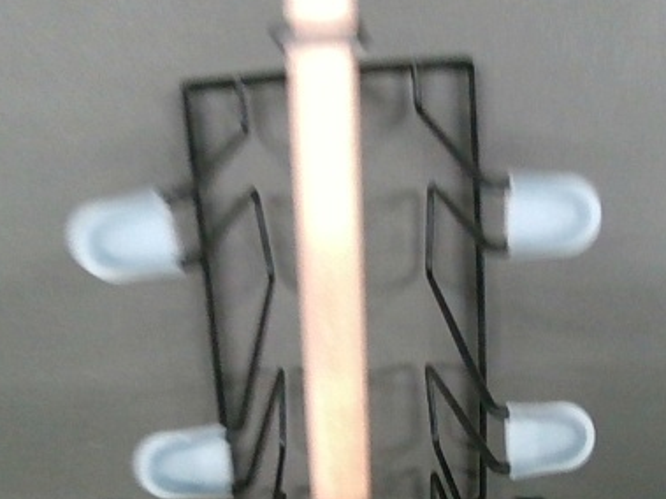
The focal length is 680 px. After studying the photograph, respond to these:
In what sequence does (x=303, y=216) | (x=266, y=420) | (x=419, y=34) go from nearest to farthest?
1. (x=303, y=216)
2. (x=419, y=34)
3. (x=266, y=420)

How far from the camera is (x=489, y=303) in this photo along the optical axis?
13.08 inches

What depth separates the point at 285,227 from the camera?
1.071 ft

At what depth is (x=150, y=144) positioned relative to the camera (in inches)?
12.63

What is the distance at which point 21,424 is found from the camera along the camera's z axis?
1.129ft

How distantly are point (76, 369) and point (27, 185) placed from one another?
0.301ft

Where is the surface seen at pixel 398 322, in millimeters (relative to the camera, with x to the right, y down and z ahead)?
(32, 36, 334)

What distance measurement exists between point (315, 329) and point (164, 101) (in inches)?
6.78

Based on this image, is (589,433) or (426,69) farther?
(589,433)

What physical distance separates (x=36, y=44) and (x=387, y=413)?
238mm

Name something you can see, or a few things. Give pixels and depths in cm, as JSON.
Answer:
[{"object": "rack", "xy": [267, 267], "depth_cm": 32.7}]

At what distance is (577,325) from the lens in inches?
13.14

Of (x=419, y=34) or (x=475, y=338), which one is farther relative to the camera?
(x=475, y=338)

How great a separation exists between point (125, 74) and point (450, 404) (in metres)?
0.22

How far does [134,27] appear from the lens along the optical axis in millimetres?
312

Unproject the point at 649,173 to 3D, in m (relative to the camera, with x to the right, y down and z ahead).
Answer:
(0.152, -0.037, 0.321)

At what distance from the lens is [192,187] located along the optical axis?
1.058 feet

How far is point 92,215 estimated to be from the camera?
32.6 cm
